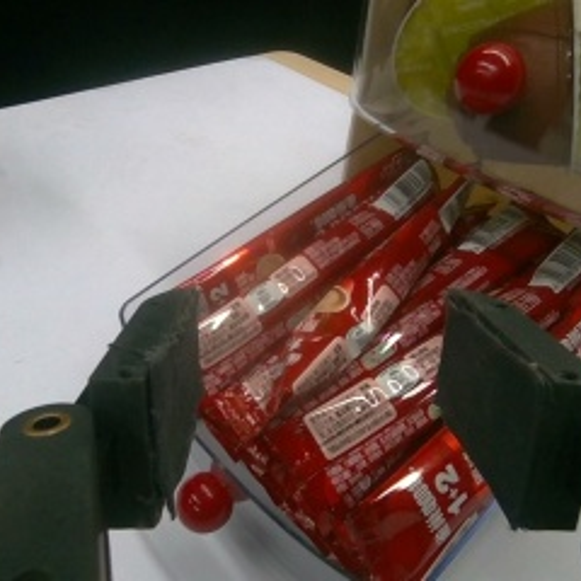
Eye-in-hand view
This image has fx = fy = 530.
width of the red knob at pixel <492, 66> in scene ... 0.6 inches
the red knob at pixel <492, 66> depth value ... 5.2 inches
